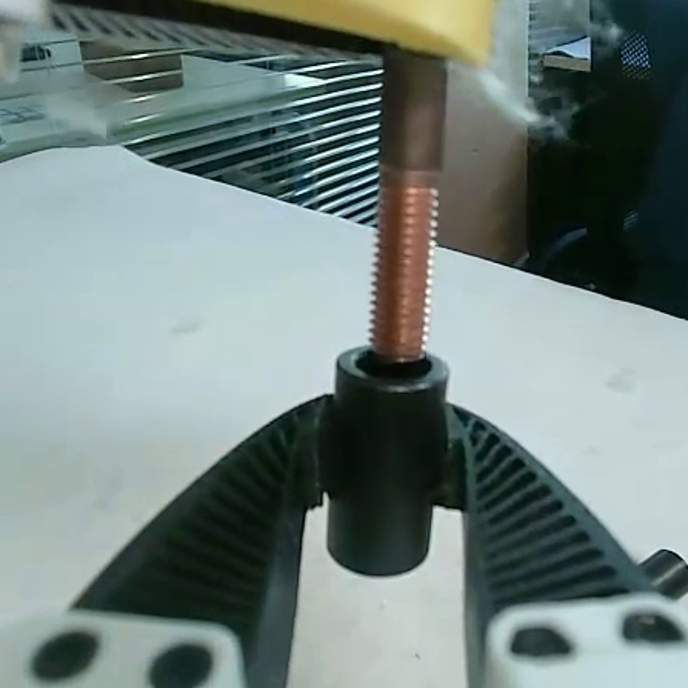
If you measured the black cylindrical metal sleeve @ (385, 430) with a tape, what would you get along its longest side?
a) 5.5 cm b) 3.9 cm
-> b)
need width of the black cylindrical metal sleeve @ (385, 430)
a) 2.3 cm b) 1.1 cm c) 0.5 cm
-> a)
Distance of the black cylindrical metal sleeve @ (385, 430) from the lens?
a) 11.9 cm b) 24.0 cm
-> a)
